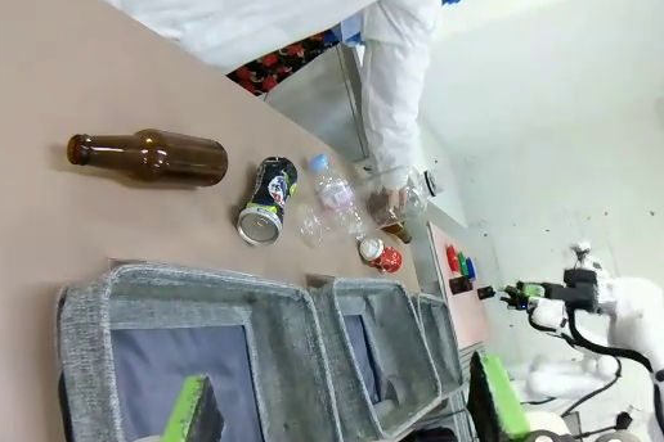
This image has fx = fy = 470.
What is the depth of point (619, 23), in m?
2.09
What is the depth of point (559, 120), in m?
3.10
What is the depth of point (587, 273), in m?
0.87
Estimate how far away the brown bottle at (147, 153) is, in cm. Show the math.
True size: about 4.7 cm
Endpoints: (143, 179), (151, 130)
Size in pixels = sqrt((151 - 143)^2 + (179 - 130)^2) = 50 px
Distance = focal length * true size / size in pixels = 470 * 4.7 / 50 = 44.2 cm
